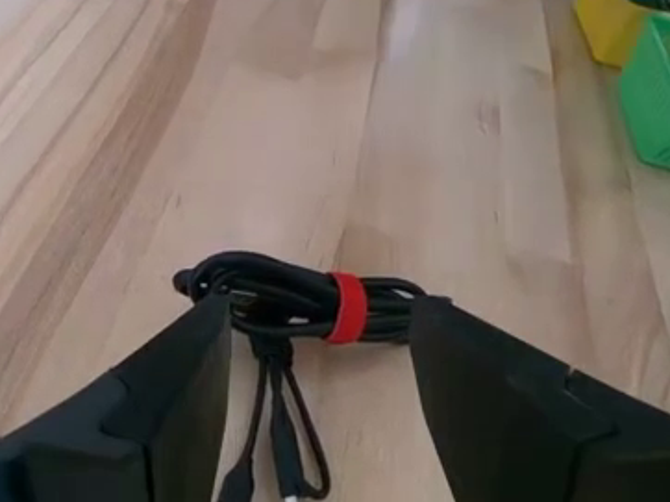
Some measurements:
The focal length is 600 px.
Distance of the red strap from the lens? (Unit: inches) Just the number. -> 9.9
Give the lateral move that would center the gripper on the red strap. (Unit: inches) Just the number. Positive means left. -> -0.9
